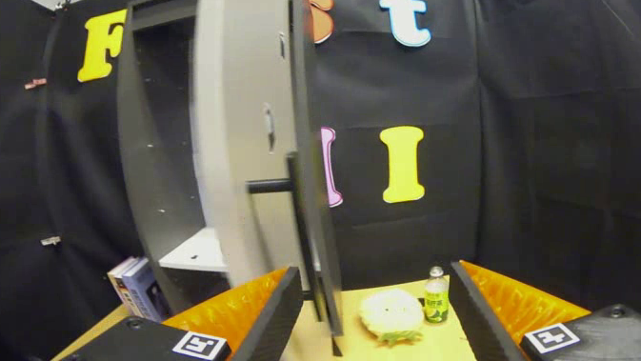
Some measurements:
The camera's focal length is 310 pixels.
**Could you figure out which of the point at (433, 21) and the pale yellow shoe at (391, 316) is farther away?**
The point at (433, 21), by depth.

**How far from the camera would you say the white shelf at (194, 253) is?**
It's about 64.1 centimetres away.

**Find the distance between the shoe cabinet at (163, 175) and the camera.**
66.8 centimetres, roughly.

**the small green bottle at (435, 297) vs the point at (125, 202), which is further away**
Farther: the point at (125, 202)

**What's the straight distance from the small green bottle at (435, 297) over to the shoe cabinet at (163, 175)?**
I get 72.7 centimetres.

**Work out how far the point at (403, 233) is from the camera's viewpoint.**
Approximately 106.6 centimetres.

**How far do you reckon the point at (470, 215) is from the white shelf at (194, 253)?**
It comes to 93.0 centimetres.

